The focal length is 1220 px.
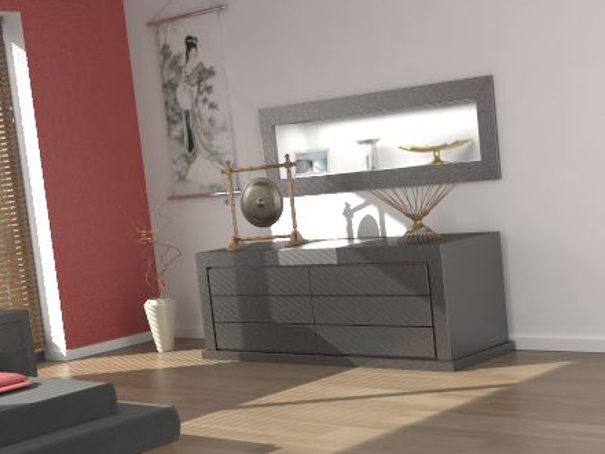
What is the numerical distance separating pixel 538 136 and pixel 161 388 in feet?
7.33

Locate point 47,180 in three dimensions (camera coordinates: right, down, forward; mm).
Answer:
(-1540, -276, 7367)

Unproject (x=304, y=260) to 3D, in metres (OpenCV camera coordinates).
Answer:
(0.01, 0.18, 6.31)

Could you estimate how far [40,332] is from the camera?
24.6 feet

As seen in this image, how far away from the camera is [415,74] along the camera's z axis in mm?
6403

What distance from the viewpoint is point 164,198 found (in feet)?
25.7

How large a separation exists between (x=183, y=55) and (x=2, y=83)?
110cm

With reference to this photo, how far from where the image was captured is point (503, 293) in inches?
240

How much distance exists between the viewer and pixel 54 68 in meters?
7.45

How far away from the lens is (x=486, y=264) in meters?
5.99

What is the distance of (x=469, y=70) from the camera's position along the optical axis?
618 cm

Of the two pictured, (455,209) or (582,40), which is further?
(455,209)

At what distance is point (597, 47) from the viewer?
570 cm

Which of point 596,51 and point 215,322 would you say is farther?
point 215,322

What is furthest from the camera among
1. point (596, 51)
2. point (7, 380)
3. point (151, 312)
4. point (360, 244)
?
point (151, 312)

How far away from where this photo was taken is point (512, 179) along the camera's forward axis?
20.0ft

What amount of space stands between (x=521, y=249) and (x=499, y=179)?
37cm

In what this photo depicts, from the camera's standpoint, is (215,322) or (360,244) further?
(215,322)

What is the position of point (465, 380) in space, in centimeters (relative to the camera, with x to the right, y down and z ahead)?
(74, 70, 552)

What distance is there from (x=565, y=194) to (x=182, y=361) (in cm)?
238

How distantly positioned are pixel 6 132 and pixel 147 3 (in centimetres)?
121

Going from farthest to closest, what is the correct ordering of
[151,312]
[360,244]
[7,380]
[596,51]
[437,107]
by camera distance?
[151,312] > [437,107] > [360,244] > [596,51] > [7,380]

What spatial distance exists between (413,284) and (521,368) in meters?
0.65
